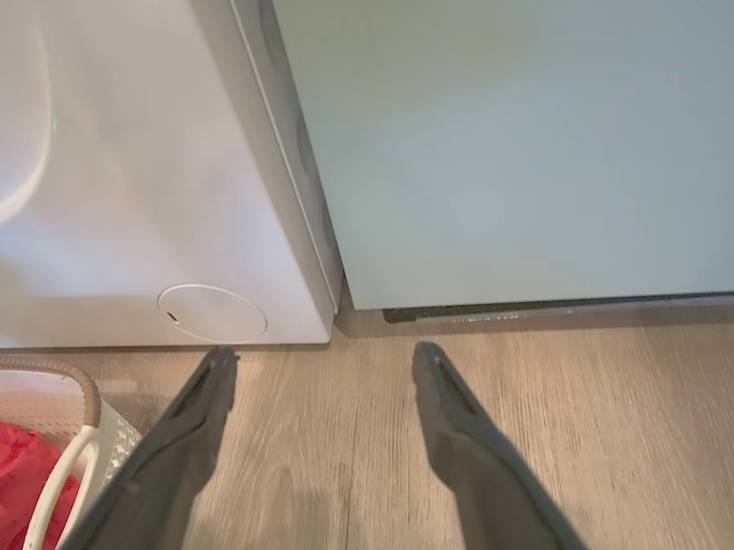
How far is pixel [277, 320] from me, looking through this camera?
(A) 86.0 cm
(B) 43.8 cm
(B) 43.8 cm
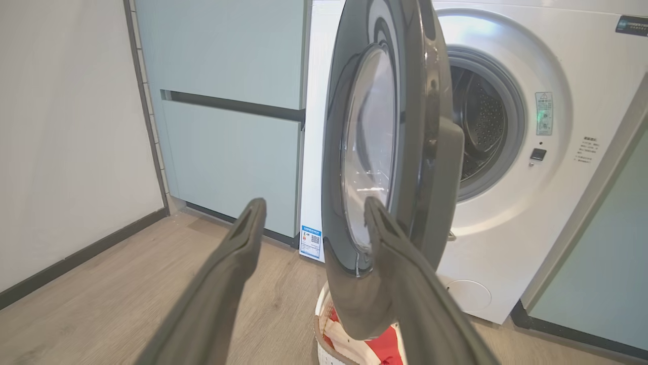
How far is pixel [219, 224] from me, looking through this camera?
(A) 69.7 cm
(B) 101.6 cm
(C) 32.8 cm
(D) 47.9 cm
(B) 101.6 cm
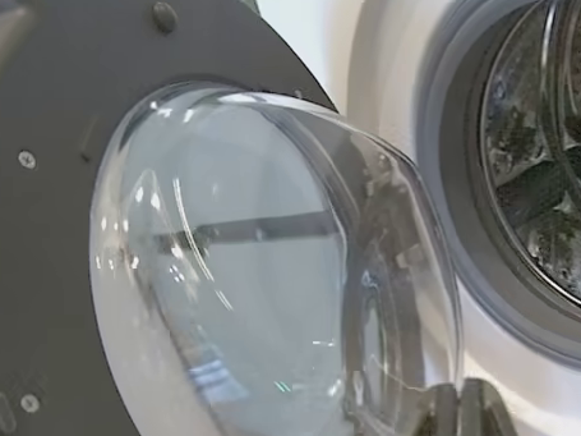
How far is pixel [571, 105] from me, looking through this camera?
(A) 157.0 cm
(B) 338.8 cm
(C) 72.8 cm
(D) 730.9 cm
(C) 72.8 cm
